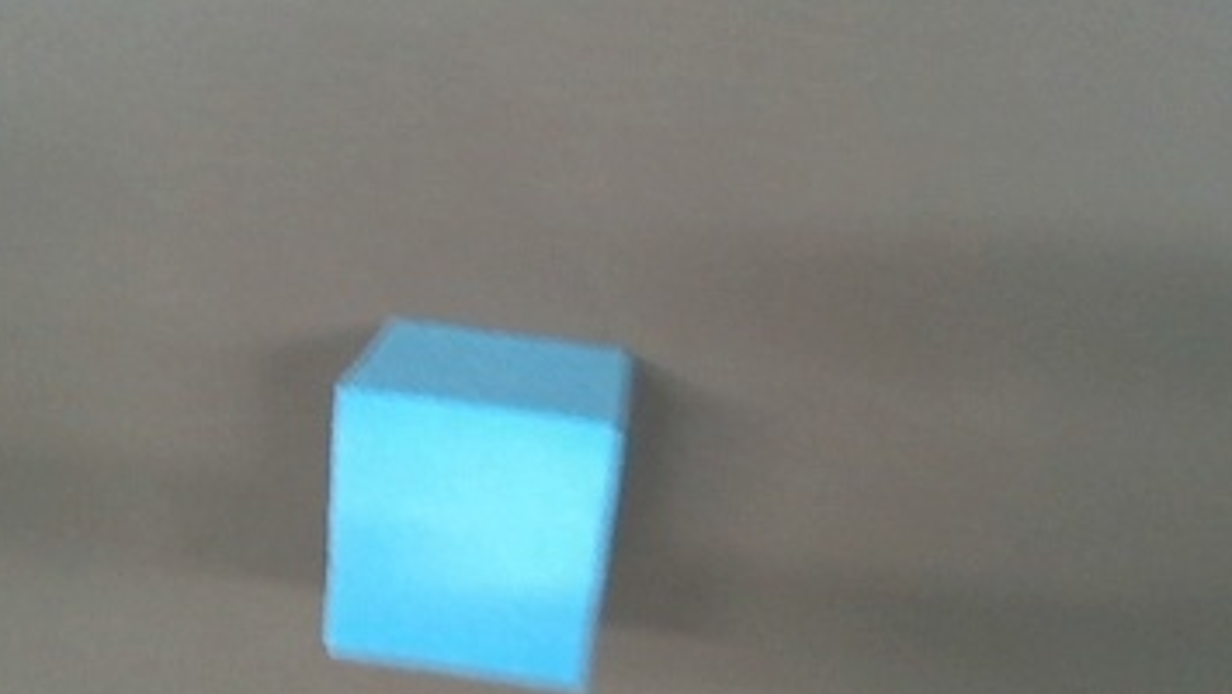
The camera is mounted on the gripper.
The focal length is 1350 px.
> Width of the blue block at (480,435) please.
6.1 cm
